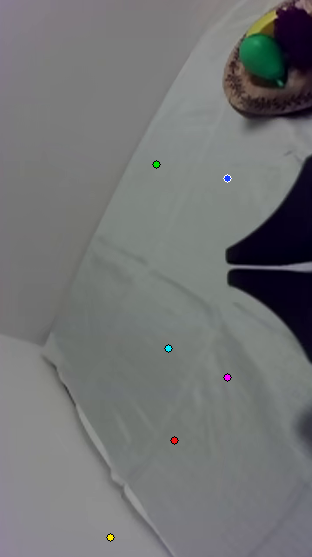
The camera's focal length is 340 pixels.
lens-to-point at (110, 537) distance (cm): 32.0
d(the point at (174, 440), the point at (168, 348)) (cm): 12.0
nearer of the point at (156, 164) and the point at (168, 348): point at (168, 348)
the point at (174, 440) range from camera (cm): 37.2
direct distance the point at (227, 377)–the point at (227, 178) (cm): 26.0
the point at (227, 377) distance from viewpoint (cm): 34.3
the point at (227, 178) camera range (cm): 43.7
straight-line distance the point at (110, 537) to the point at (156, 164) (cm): 60.0
